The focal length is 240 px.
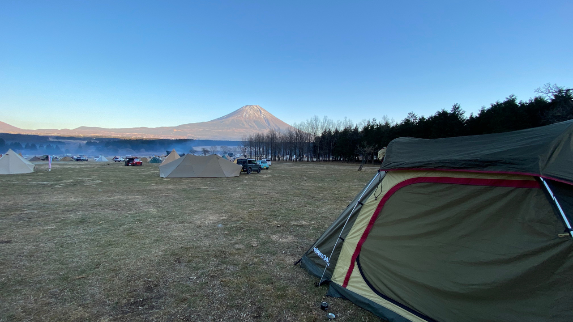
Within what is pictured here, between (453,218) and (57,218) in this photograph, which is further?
(57,218)

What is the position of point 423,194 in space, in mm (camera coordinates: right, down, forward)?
(1734, 423, 3014)

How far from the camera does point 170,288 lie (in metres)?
3.62

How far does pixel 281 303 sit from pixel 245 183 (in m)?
13.9

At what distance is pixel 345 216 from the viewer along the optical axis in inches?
151

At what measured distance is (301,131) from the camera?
220ft

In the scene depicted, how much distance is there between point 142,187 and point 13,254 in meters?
10.2

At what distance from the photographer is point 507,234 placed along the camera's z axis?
7.76 ft

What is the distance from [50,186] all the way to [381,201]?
1908 cm

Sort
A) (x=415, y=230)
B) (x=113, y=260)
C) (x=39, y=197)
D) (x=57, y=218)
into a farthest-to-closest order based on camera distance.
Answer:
(x=39, y=197) > (x=57, y=218) > (x=113, y=260) > (x=415, y=230)

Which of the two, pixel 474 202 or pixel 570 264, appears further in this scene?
pixel 474 202

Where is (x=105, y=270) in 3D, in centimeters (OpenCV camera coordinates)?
(-313, 189, 411)

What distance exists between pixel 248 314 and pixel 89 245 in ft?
14.5

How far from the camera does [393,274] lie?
9.89 ft

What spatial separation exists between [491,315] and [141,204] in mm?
10641

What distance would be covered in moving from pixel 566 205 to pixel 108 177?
2541cm

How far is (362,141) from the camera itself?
45.2 metres

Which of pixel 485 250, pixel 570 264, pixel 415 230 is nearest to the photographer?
pixel 570 264

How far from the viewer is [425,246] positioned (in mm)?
2846

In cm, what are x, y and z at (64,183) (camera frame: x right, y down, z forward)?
(-1488, 152, 1594)

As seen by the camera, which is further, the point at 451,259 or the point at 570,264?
the point at 451,259

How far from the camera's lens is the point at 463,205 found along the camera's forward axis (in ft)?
8.77

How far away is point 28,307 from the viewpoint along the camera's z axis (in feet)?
10.1
